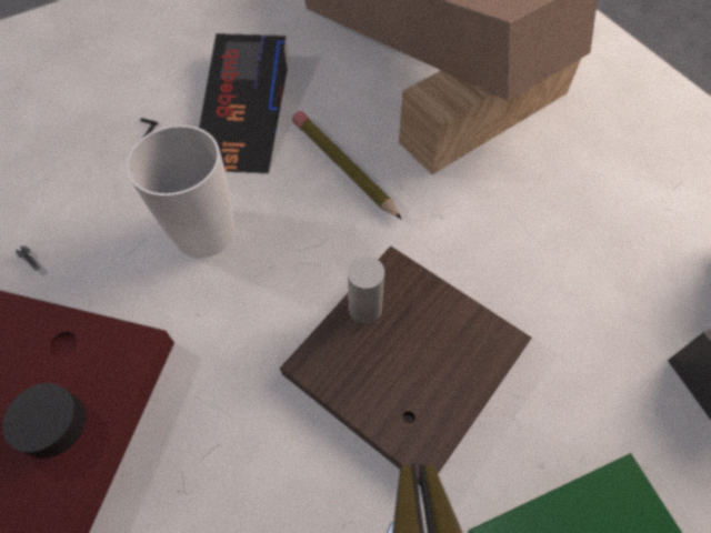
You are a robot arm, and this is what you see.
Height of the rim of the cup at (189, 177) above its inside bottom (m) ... 0.065
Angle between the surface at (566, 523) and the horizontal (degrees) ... 0
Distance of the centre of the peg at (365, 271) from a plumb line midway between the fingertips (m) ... 0.114
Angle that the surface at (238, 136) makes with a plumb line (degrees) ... 79
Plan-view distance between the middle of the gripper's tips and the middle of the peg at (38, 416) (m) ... 0.168
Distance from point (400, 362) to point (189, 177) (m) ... 0.165
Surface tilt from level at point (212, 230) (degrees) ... 85
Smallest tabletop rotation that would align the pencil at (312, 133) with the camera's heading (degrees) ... 37
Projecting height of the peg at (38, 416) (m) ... 0.014
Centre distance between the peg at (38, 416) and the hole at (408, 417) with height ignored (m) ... 0.173
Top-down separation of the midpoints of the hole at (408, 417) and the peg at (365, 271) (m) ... 0.063
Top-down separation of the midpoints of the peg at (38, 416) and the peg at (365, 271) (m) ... 0.165
